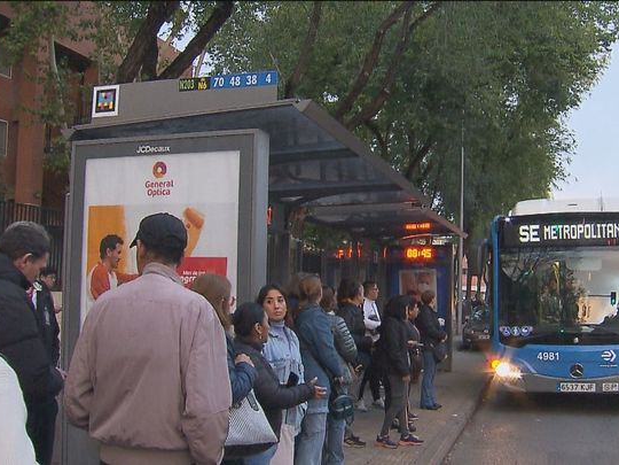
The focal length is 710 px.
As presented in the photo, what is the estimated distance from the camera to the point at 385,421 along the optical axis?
7.69 metres

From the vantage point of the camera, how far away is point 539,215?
11021 millimetres

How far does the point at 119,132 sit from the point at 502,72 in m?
9.97

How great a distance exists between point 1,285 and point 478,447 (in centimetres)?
655

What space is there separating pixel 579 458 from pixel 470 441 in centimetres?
146

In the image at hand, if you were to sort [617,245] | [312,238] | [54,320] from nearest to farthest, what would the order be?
[54,320] → [617,245] → [312,238]

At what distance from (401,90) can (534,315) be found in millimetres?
5716

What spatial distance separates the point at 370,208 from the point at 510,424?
3662 mm

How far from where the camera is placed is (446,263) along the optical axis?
47.8 feet

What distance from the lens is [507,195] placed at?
2400 centimetres

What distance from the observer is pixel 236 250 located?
17.3 feet

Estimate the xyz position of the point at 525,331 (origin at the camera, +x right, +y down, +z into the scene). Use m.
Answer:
(3.24, 1.48, 10.54)

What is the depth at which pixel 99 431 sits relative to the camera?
10.0 ft

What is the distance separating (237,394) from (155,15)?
12.2 ft

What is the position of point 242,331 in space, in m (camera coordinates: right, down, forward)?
(-0.39, 0.57, 4.15)

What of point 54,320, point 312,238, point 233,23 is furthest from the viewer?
point 312,238

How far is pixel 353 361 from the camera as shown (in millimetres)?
6285

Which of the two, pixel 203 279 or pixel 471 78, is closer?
pixel 203 279

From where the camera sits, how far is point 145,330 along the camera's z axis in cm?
296

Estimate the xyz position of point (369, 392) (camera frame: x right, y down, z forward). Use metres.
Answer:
(1.02, 2.71, 12.05)

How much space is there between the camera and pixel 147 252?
3170mm

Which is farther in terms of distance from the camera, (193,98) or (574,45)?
(574,45)
